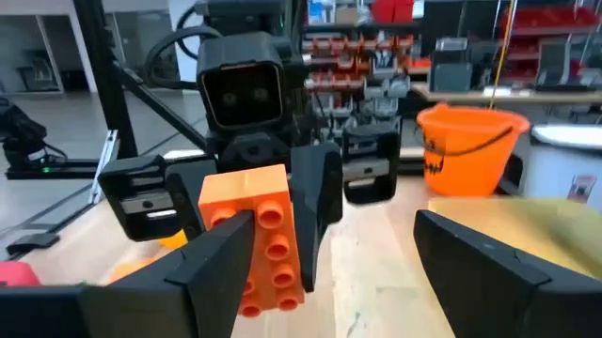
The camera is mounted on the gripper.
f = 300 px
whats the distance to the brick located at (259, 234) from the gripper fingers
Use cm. That's about 2.8 cm.
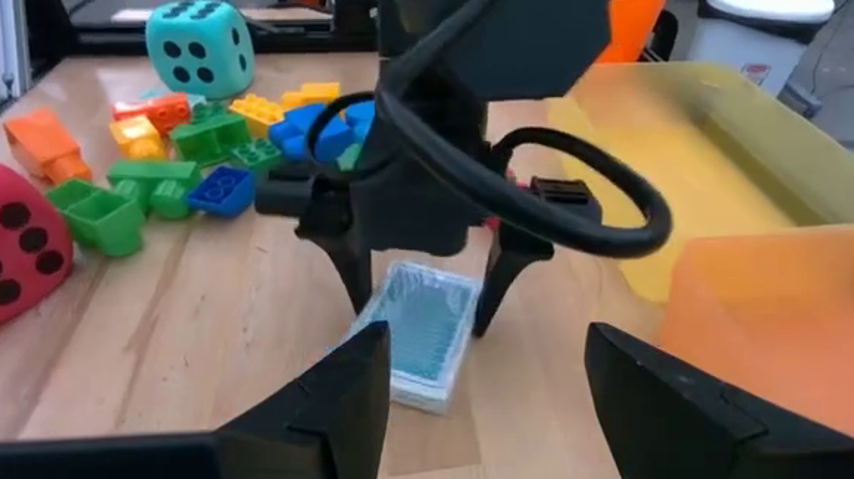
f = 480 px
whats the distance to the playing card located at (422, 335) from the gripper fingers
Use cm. That's about 18.8 cm.
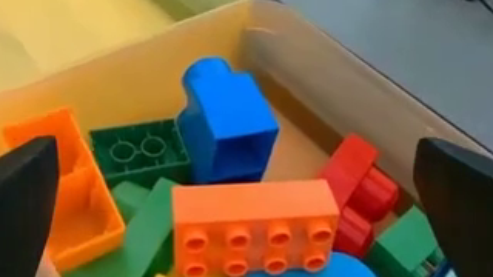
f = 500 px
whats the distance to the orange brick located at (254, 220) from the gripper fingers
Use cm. That's about 9.0 cm.
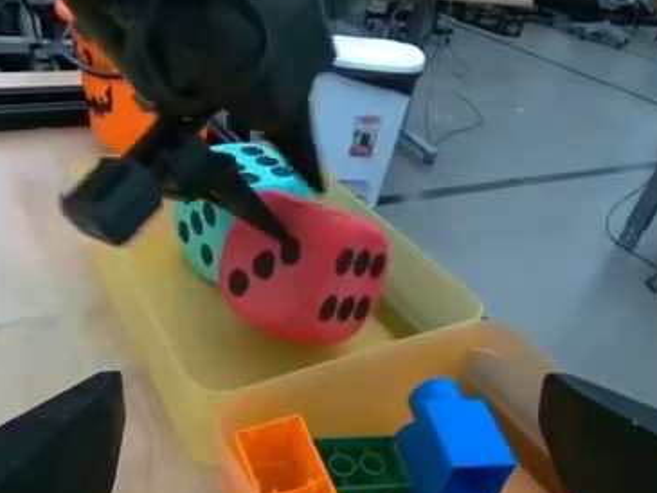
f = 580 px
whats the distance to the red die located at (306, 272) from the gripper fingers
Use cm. That's about 22.1 cm.
